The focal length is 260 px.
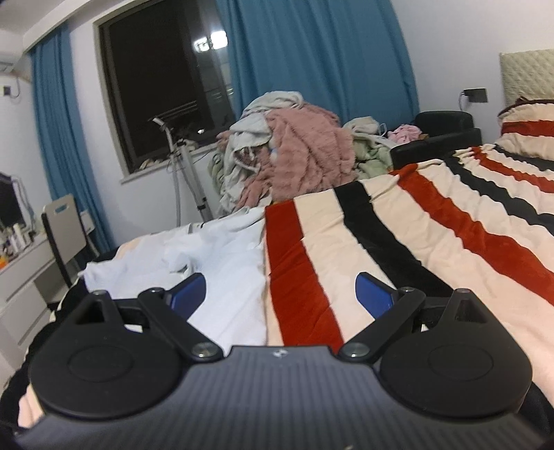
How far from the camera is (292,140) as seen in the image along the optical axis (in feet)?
3.88

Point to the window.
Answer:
[167, 93]

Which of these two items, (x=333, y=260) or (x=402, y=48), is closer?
(x=333, y=260)

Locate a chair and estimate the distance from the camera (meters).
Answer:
(63,235), 1.050 meters

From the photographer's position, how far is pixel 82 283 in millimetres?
522

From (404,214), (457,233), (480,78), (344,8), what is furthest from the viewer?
(344,8)

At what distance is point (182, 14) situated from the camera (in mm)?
1438

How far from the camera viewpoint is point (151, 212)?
1757 mm

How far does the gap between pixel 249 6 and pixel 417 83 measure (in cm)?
138.9

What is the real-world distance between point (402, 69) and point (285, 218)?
5.765ft

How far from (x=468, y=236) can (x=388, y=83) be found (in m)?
1.70

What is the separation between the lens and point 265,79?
1.55 metres

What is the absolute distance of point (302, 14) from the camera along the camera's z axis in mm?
1420

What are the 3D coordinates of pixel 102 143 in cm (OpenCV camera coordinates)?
(-137.8, -54.9, 156.6)

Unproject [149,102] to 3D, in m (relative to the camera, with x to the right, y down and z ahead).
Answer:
(-1.005, -0.857, 1.635)

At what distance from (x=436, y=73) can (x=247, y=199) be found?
1568 mm

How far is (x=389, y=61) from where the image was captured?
1590mm

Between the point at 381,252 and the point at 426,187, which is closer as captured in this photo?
the point at 381,252

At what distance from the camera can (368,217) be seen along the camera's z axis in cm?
58.3
